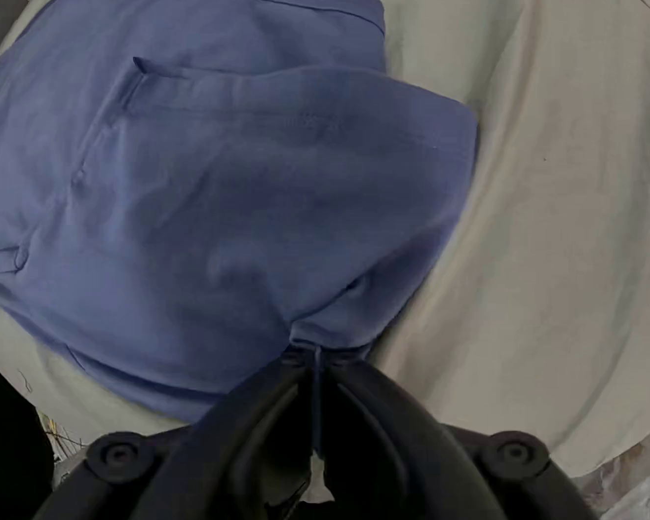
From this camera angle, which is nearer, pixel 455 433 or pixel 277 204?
pixel 455 433

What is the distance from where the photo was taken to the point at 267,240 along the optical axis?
10.0 centimetres

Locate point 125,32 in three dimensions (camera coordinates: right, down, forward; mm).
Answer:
(-129, -142, 107)

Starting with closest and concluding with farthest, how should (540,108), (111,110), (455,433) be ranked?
1. (455,433)
2. (540,108)
3. (111,110)

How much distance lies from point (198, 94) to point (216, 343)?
109 mm

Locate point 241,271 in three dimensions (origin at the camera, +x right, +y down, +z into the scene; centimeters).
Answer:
(-3.1, 0.5, 10.2)

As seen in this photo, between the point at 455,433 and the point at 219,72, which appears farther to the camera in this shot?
the point at 219,72

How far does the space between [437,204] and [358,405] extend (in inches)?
2.66

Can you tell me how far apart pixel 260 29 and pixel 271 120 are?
0.056 metres

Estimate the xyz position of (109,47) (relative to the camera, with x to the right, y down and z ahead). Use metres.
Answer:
(-0.141, -0.133, 0.107)

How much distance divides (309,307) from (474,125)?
92 millimetres

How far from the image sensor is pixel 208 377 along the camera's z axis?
0.355 ft

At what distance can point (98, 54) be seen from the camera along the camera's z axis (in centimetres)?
10.8

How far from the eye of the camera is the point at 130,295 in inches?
4.30

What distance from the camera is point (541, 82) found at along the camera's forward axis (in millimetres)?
81

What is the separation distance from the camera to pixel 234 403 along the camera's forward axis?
0.229 ft

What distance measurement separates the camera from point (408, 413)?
2.55 inches

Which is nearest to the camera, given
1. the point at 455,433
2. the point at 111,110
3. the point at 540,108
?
the point at 455,433

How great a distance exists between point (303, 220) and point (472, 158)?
0.219 ft

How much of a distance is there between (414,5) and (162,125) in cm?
13.4

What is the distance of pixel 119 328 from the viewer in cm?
11.3

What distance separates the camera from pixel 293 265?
0.097m

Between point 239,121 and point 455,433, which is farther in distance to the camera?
point 239,121
